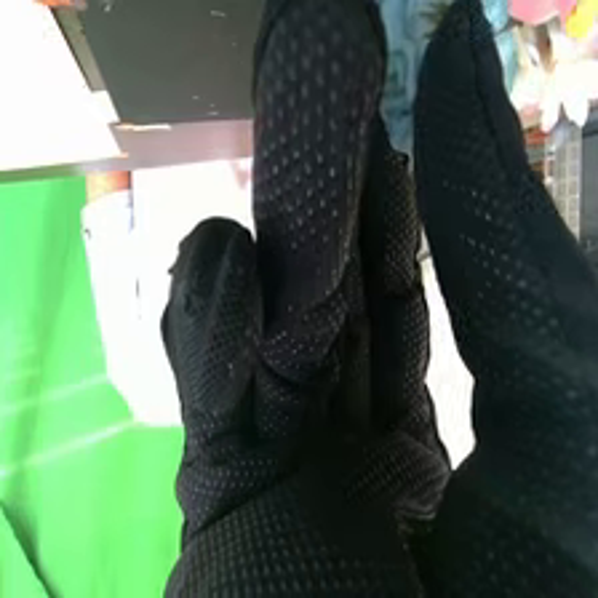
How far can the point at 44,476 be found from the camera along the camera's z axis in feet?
2.99

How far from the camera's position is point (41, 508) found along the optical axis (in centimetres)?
91.3

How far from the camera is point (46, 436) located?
0.91 meters
